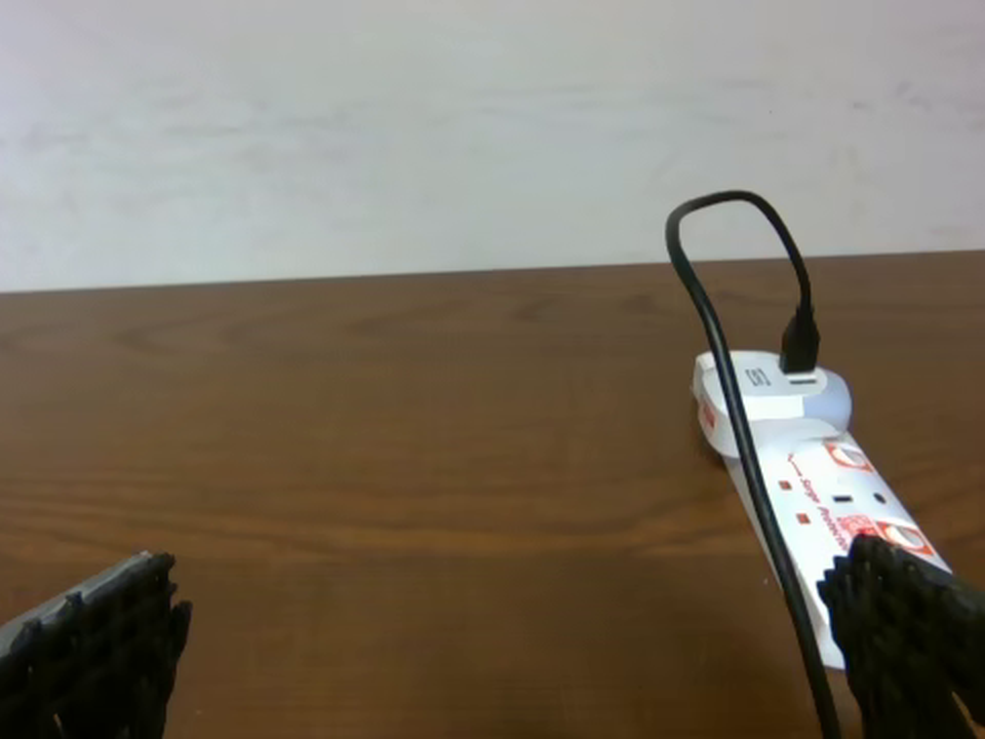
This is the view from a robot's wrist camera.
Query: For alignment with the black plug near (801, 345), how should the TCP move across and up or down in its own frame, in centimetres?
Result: Move 15.5 centimetres right and 5.6 centimetres down.
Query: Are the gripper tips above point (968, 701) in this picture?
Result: Yes.
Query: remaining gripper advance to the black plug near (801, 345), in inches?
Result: It's 9.2 inches.
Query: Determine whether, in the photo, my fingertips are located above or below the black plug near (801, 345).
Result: In the photo, the fingertips are below the black plug near (801, 345).
